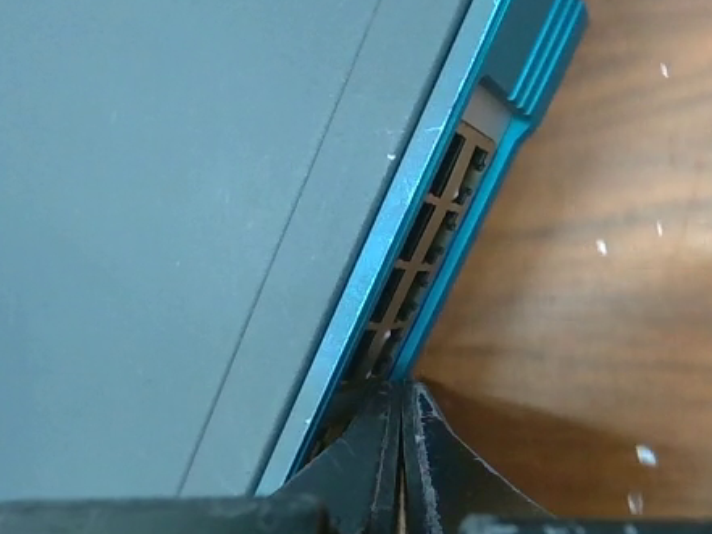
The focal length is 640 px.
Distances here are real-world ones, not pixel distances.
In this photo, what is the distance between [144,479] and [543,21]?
12.2 centimetres

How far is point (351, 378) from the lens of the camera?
4.92 inches

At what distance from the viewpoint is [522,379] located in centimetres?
13.7

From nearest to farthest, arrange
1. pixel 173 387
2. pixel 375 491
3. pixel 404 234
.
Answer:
1. pixel 375 491
2. pixel 404 234
3. pixel 173 387

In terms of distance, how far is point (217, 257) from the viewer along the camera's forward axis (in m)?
0.130

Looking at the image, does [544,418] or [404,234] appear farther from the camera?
[544,418]

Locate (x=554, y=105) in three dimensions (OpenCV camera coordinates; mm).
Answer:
(43, -35, 136)

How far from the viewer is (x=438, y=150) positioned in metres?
0.109

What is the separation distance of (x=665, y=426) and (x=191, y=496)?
0.098m

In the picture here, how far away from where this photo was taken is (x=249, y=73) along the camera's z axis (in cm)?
13.0

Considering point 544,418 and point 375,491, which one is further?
point 544,418

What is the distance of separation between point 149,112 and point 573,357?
0.105m

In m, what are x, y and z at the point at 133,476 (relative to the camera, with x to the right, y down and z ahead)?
(-0.048, 0.045, 0.138)

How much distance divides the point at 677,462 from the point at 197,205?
0.110 meters

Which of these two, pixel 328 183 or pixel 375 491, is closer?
pixel 375 491

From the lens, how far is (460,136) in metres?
0.117

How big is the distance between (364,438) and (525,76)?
0.237 feet

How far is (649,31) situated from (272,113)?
3.04 inches

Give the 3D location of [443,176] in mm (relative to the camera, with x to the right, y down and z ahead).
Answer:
(16, -17, 120)

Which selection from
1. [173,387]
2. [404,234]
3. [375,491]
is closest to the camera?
[375,491]

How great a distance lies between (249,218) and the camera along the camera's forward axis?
0.127 m

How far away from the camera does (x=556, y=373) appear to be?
0.133m

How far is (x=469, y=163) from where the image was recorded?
4.94 inches
